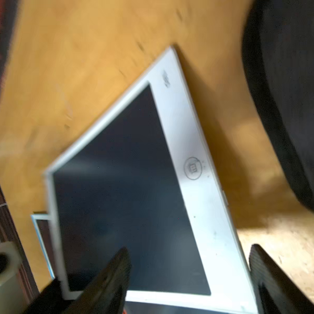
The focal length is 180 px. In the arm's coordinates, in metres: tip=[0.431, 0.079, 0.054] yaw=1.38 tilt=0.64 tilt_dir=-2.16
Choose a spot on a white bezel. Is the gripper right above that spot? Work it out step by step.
White bezel: pixel (202, 204)
Spot straight below the gripper: (203, 232)
Offset right in the picture ≈ -0.002 m
Offset up in the picture ≈ 0.017 m
Picture right, in the arm's axes = (cos(yaw), sin(yaw)) = (cos(1.38), sin(1.38)) = (0.190, 0.982)
Picture up, in the arm's axes = (-sin(yaw), cos(yaw)) = (-0.982, 0.190)
Move = offset right · picture right + offset up · picture up = -0.002 · (0.190, 0.982) + 0.017 · (-0.982, 0.190) = (-0.017, 0.001) m
New position = tip + move = (0.431, 0.079) + (-0.017, 0.001) = (0.414, 0.080) m
Length of the move = √((-0.017)² + 0.001²) = 0.017 m
Lined up (within 0.02 m)? 0.017 < 0.02, so yes
